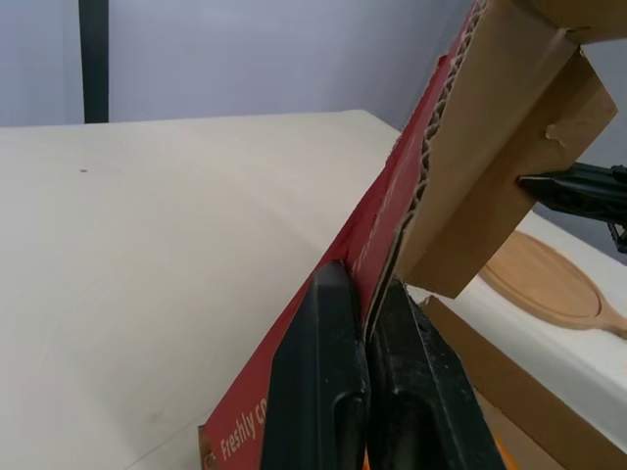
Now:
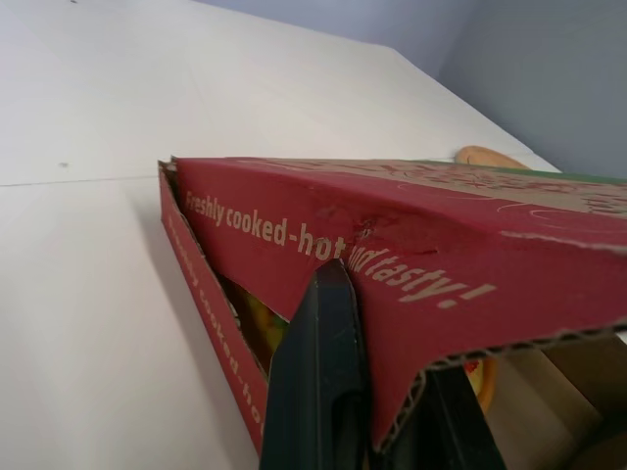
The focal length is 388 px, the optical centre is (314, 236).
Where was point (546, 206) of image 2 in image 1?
moved
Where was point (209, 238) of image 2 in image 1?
hidden
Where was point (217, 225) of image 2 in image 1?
hidden
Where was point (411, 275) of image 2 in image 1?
on the gripper
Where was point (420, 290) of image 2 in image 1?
on the gripper
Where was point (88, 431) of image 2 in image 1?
out of view
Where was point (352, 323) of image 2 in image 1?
on the gripper
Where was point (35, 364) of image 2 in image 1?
out of view
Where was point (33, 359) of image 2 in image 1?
out of view
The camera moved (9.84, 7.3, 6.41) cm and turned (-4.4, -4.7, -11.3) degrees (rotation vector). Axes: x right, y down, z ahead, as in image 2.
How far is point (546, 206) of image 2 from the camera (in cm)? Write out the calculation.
Match in image 1: it moved, so can't triangulate
Depth ~ 8.4 cm
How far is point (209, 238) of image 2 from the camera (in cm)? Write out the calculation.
Match in image 1: hidden, so can't triangulate
Depth ~ 17.0 cm
